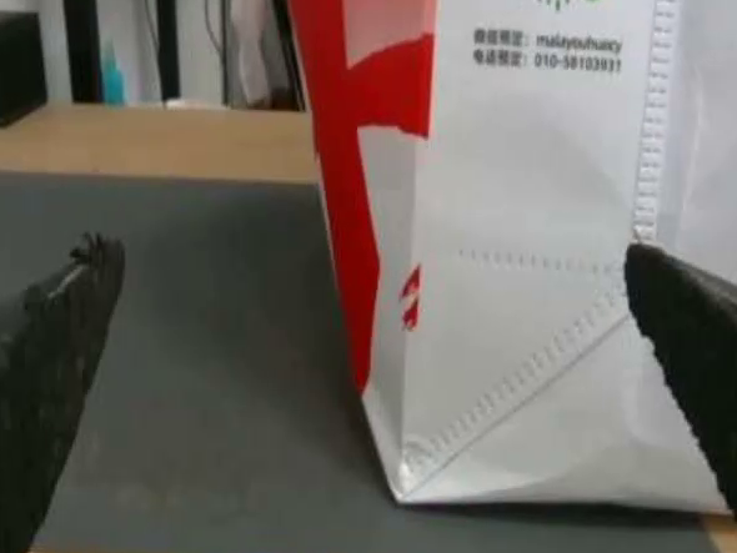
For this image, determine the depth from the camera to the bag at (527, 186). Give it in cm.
roughly 25.2cm

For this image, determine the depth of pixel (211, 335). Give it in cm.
roughly 39.4cm

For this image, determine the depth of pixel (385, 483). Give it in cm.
roughly 30.5cm

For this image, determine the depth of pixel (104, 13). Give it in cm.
roughly 111.5cm

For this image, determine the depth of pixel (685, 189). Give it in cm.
roughly 25.1cm

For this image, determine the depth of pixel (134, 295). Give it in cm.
roughly 42.7cm

